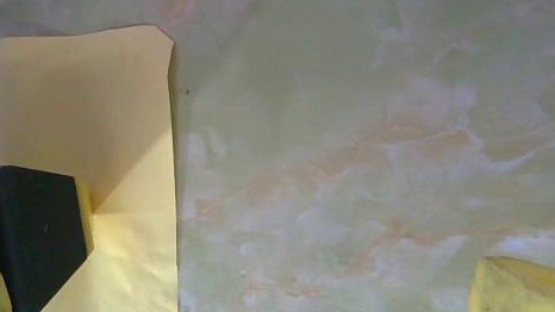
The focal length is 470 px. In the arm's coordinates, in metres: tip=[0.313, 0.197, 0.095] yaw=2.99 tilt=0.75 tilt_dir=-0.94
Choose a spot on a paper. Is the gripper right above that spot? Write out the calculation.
Paper: at (72, 116)
Where the gripper would land: (367, 220)
Offset right in the image ≈ -0.152 m
Offset up in the image ≈ 0.043 m
Image right, in the arm's axes = (cos(yaw), sin(yaw)) = (cos(2.99), sin(2.99)) = (-0.989, 0.151)
Image up, in the arm's axes = (-sin(yaw), cos(yaw)) = (-0.151, -0.989)
Move = offset right * image right + offset up * image up = -0.152 * (-0.989, 0.151) + 0.043 * (-0.151, -0.989) = (0.144, -0.065) m
New position = tip + move = (0.313, 0.197) + (0.144, -0.065) = (0.457, 0.132) m
Distance to move = sqrt(0.144^2 + (-0.065)^2) = 0.158 m
Lined up (within 0.02 m)? 0.158 >= 0.02, so no
